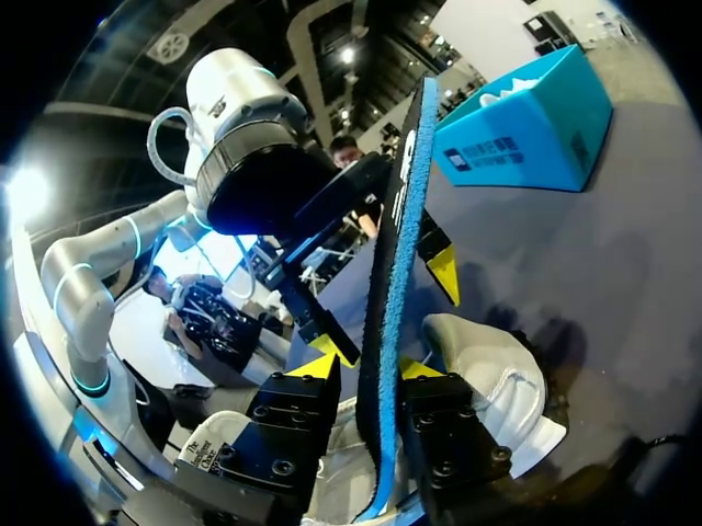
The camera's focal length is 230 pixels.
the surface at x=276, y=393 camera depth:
7.1 centimetres
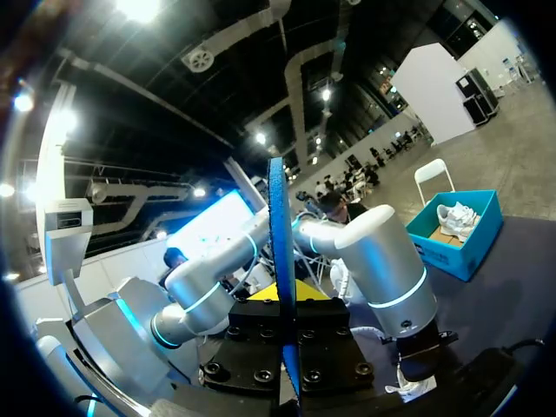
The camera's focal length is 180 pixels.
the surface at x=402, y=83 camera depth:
378.2 centimetres
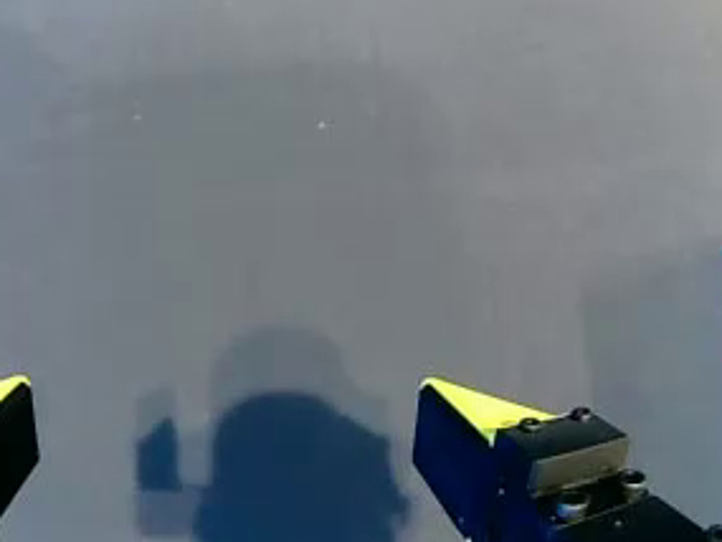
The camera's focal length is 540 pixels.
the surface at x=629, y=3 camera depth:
35.4 centimetres
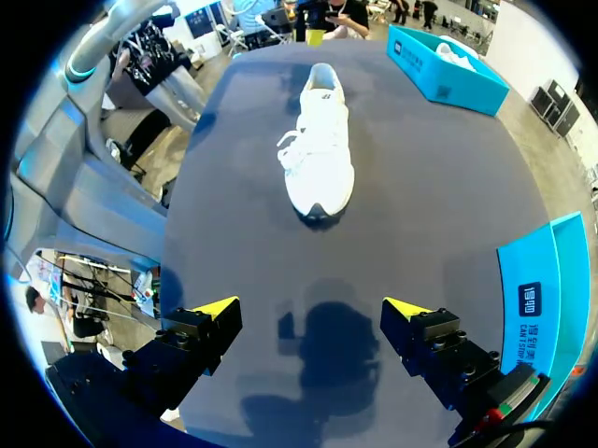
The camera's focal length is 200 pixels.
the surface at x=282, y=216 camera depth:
30.7 centimetres
